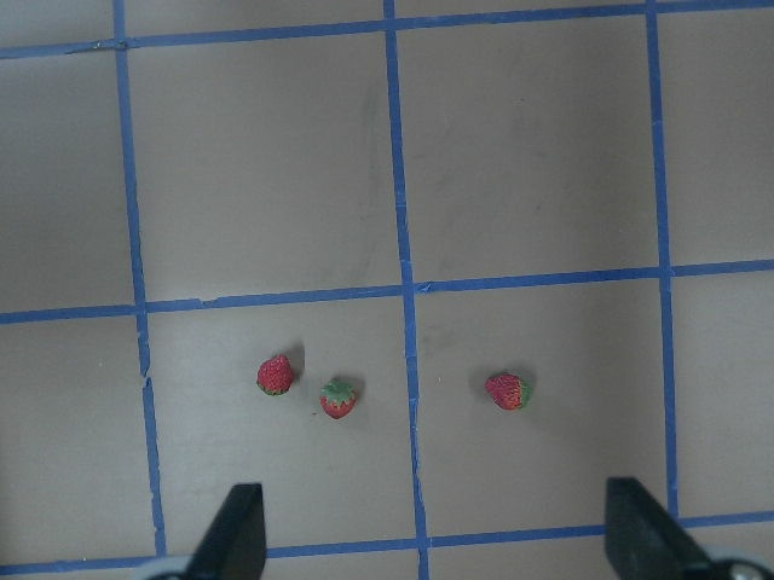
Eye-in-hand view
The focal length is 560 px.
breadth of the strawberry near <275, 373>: 1.2 inches
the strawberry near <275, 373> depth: 19.2 inches
